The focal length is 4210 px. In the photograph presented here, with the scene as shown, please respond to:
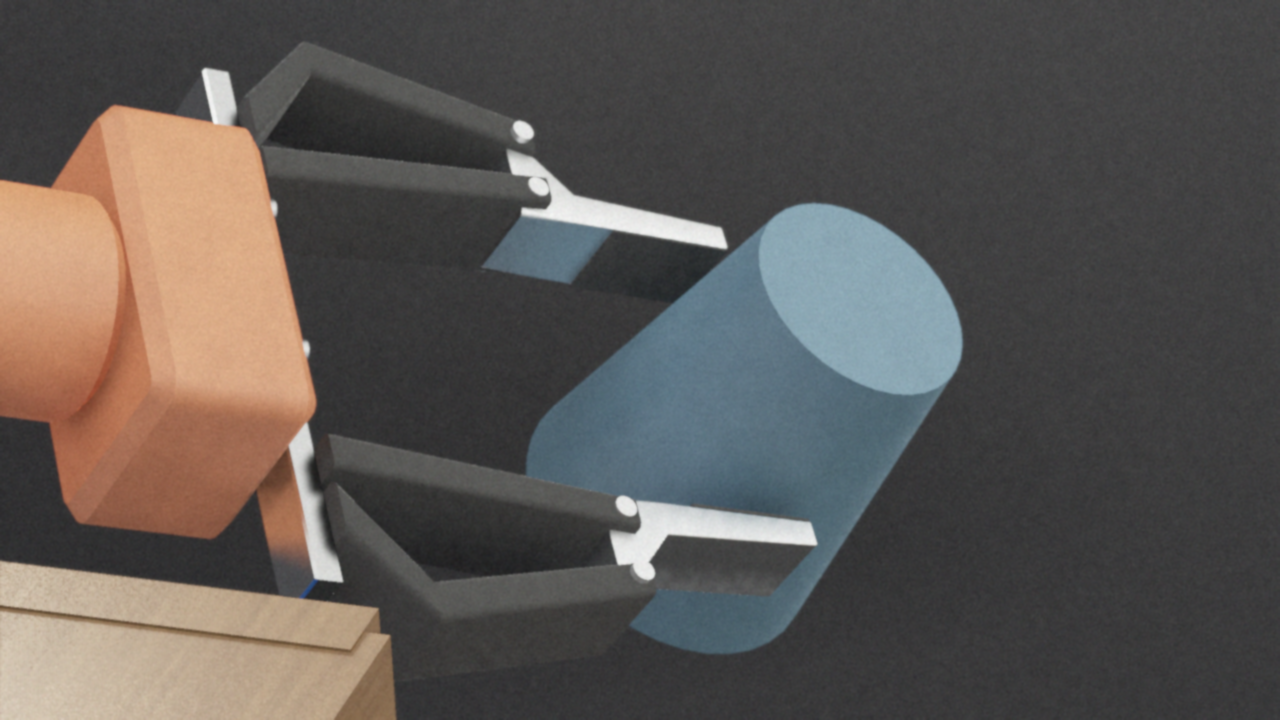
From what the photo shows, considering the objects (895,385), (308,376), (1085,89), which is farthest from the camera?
(1085,89)

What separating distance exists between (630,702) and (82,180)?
39.1cm

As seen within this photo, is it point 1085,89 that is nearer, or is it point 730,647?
point 730,647

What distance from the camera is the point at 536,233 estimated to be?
870 mm

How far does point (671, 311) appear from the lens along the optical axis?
0.870 m

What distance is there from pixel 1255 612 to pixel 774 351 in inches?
16.56

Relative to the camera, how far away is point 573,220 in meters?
0.870

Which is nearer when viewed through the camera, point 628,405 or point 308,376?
point 308,376

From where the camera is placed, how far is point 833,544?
877 millimetres

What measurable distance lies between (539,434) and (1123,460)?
32.9cm

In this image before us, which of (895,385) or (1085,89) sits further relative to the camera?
(1085,89)

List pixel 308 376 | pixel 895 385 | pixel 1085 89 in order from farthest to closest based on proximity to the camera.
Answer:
1. pixel 1085 89
2. pixel 895 385
3. pixel 308 376

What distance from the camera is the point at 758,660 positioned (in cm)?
116.8

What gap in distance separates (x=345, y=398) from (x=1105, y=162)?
218mm

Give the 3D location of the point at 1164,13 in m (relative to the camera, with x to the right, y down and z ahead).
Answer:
(0.140, -0.093, 1.126)

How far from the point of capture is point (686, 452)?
85.5 centimetres

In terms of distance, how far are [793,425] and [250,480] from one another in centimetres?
11.6

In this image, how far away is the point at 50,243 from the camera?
0.772 meters

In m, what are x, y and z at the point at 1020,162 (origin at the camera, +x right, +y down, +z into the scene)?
(0.102, -0.053, 1.130)

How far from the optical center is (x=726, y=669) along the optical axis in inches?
45.87

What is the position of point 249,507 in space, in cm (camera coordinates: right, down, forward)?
(-10.1, 3.8, 109.0)

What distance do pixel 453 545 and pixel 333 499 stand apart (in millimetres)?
36

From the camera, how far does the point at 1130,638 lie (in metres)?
1.211
